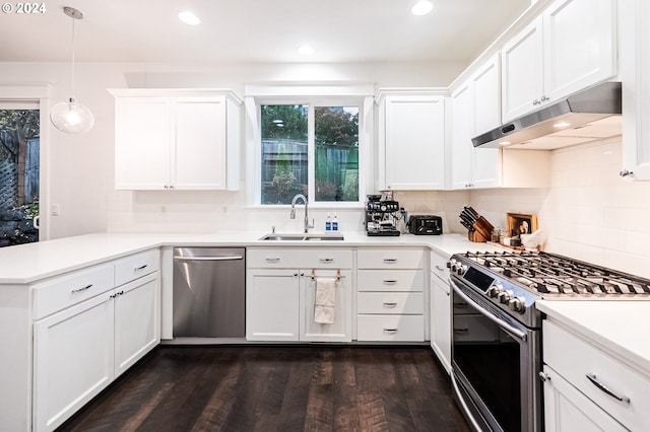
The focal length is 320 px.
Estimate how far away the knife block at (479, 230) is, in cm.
266.4
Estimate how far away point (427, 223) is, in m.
3.104
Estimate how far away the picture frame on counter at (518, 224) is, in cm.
239.3
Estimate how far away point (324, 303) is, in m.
2.598
